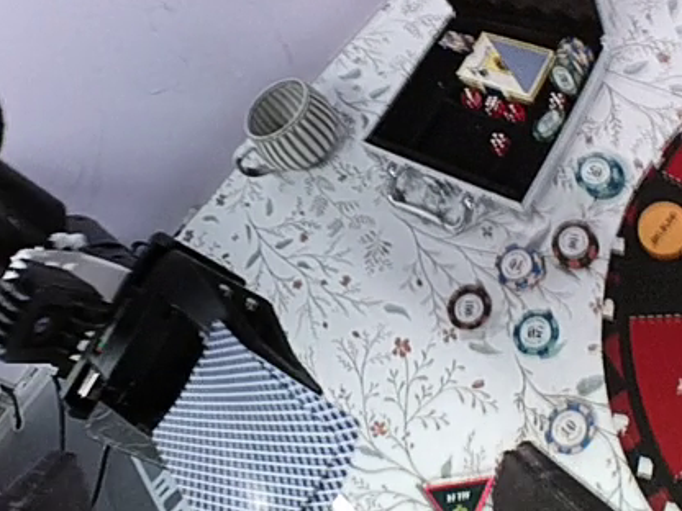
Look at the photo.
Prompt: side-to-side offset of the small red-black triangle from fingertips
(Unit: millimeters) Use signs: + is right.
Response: 138

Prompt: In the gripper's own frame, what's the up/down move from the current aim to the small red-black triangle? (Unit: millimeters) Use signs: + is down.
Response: 299

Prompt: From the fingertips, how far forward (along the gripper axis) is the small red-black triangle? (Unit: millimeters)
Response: 184

